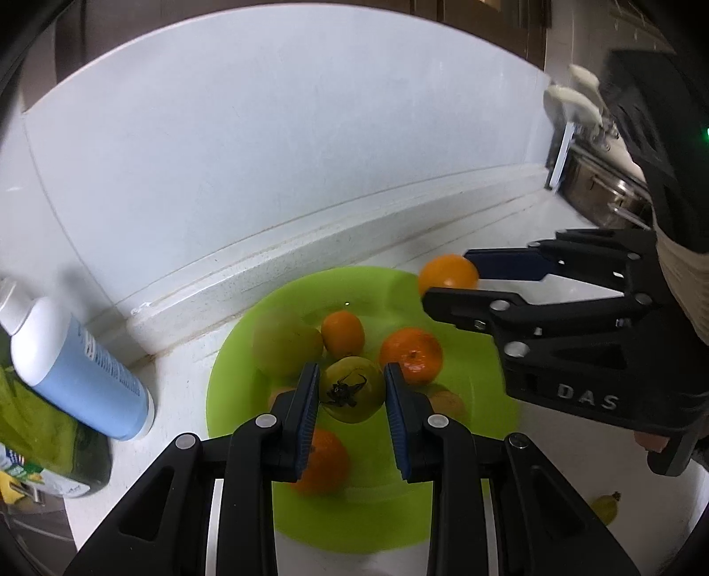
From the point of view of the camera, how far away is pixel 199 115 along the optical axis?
0.126 metres

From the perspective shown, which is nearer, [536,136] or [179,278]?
[179,278]

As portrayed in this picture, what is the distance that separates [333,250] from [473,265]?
14.3 centimetres

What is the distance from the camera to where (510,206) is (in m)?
0.371

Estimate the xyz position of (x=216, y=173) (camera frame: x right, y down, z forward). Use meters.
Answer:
(-0.096, -0.091, 0.162)

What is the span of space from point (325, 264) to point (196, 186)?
141mm

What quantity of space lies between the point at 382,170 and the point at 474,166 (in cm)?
16.1

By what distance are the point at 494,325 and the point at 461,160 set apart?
0.276 meters

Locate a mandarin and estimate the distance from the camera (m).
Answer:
(410,354), 0.166 m

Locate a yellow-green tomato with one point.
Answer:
(352, 390)

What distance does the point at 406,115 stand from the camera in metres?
0.208

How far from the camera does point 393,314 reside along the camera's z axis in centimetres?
22.5

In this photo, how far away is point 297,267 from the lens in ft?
0.803

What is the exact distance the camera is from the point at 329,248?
9.89 inches

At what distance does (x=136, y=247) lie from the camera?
15.6 cm

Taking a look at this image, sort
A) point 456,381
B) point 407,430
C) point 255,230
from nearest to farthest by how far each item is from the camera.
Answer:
point 407,430 → point 456,381 → point 255,230

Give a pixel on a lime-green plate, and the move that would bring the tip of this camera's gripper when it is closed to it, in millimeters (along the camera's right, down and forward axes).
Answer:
(239,354), offset (-84, 5, 59)

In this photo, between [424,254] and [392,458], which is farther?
[424,254]

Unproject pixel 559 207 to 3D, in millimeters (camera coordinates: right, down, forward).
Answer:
(403, -182, 390)

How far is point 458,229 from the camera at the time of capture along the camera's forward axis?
0.319 meters

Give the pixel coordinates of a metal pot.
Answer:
[602,186]
